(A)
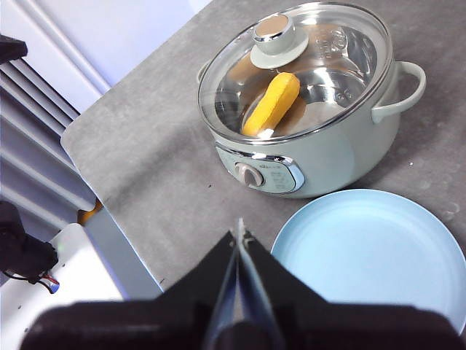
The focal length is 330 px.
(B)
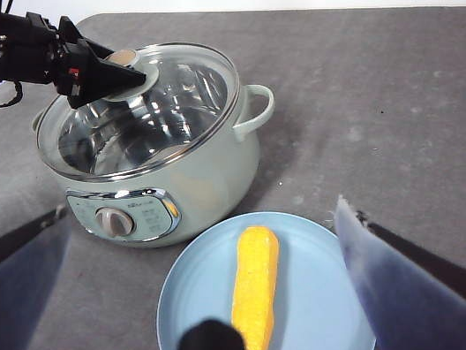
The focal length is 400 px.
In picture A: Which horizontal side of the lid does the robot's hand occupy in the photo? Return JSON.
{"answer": "left"}
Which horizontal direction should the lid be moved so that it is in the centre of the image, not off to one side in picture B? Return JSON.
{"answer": "right"}
